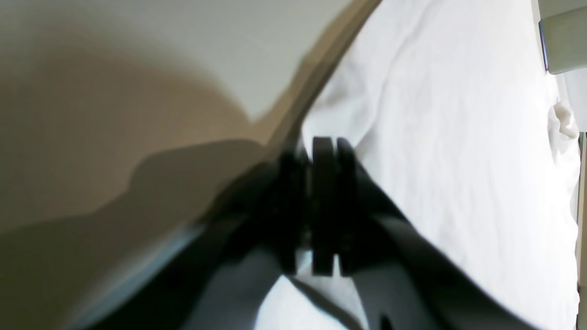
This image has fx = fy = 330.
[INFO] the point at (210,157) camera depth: 10 centimeters
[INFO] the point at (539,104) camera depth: 41 centimeters
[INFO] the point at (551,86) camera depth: 48 centimeters
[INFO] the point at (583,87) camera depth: 68 centimeters
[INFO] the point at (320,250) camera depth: 10 centimeters
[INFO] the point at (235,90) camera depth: 11 centimeters
